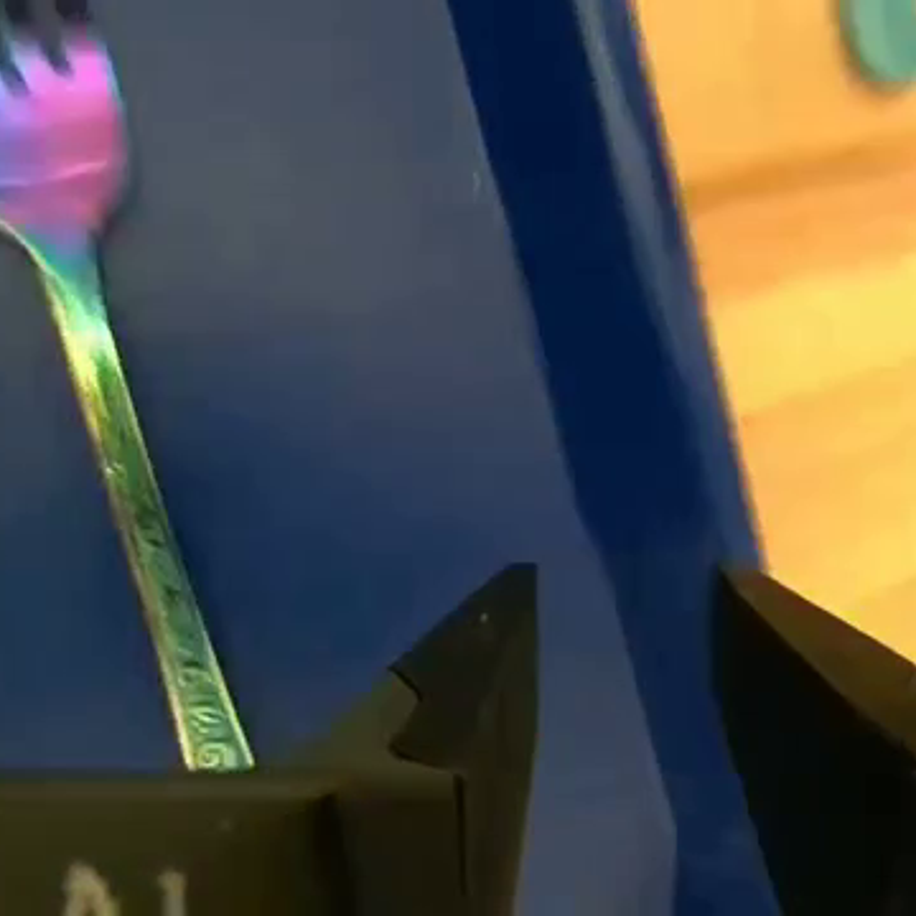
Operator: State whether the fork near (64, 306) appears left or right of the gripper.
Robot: Left
